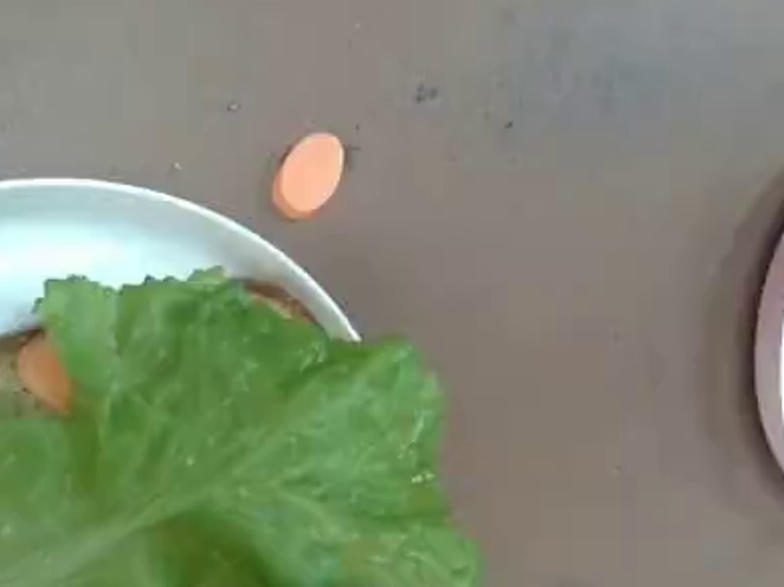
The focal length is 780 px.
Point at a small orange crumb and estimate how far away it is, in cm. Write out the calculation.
Location: (310, 171)
Edges: (283, 214), (334, 137)
Apparent size = sqrt((334 - 283)**2 + (214 - 137)**2) = 92 px
Actual size ~ 2.8 cm
Depth = focal length * actual size / apparent size = 780 * 2.8 / 92 = 23.7 cm
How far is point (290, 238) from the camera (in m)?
0.231
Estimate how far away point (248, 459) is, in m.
0.140
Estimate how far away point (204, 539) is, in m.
0.142
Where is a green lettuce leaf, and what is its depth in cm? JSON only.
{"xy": [230, 473], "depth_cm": 14.0}
